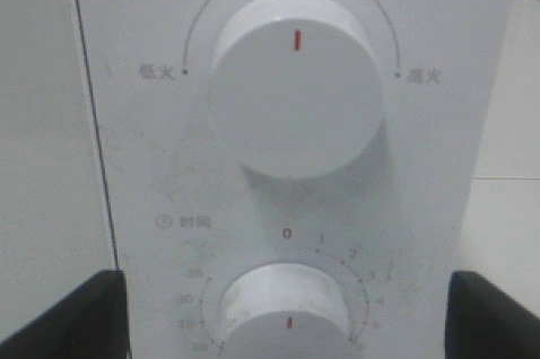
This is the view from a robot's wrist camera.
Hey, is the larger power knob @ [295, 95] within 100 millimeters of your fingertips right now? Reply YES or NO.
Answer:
YES
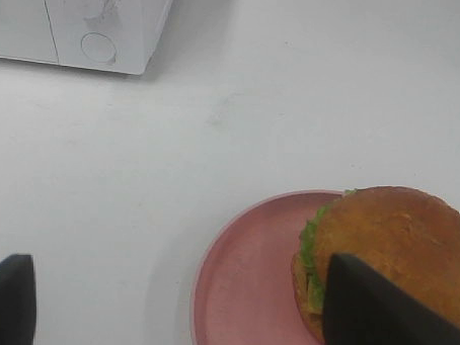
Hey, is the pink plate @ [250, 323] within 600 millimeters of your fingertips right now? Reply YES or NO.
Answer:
YES
